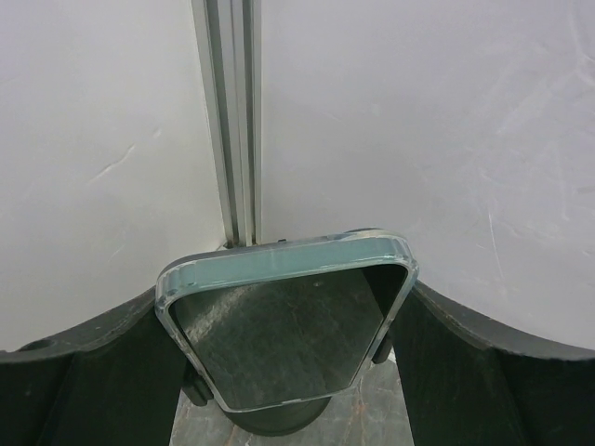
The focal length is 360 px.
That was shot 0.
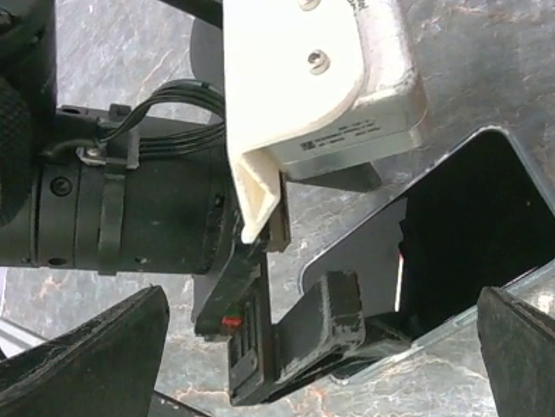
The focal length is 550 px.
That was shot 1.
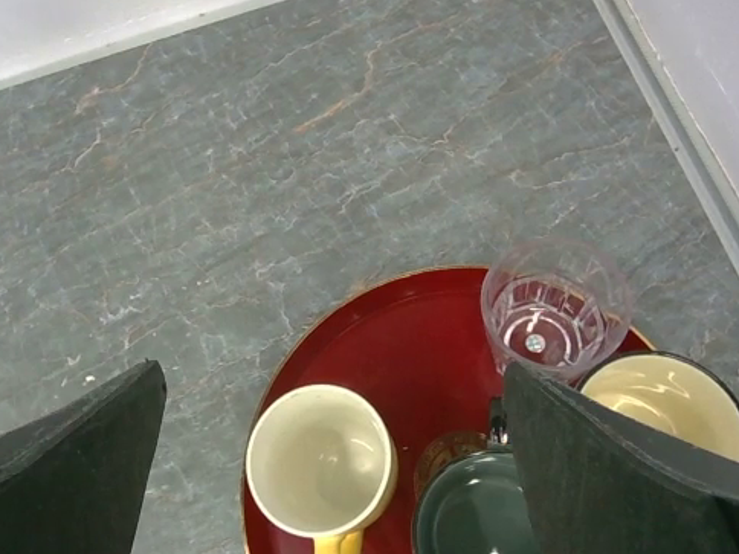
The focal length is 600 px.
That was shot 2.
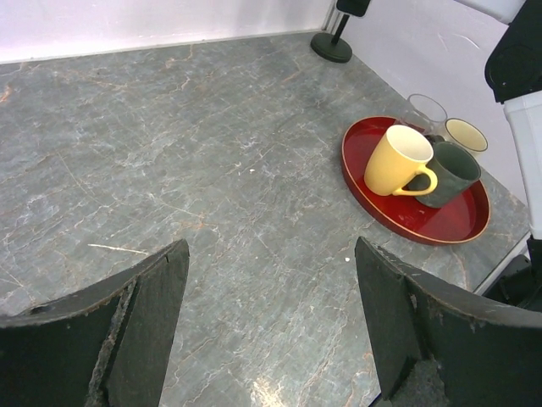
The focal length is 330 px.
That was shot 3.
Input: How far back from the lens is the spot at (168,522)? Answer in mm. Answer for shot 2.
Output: 420 mm
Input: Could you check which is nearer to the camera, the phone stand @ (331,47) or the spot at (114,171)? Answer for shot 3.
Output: the spot at (114,171)
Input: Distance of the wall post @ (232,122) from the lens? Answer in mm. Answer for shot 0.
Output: 276 mm
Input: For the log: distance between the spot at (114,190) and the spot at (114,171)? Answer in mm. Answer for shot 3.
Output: 33 mm
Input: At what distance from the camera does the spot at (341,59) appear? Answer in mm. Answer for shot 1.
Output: 120 mm
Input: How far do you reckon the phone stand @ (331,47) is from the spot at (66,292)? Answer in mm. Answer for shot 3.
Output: 791 mm
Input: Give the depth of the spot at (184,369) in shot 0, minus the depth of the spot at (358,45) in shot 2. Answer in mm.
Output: -444 mm
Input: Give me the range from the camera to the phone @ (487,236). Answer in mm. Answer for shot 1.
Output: 238 mm
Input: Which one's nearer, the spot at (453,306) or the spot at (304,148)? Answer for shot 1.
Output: the spot at (304,148)
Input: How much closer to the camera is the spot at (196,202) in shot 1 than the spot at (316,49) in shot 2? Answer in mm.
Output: 392 mm
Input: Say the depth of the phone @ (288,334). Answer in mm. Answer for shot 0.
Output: 133 mm
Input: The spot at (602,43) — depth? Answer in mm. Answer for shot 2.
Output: 534 mm
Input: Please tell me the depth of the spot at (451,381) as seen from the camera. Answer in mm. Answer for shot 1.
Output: 250 mm
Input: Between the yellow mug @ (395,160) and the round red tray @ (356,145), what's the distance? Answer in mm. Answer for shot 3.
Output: 148 mm
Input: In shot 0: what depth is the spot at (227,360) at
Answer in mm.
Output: 138 mm
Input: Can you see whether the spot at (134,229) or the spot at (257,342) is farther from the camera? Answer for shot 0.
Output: the spot at (134,229)
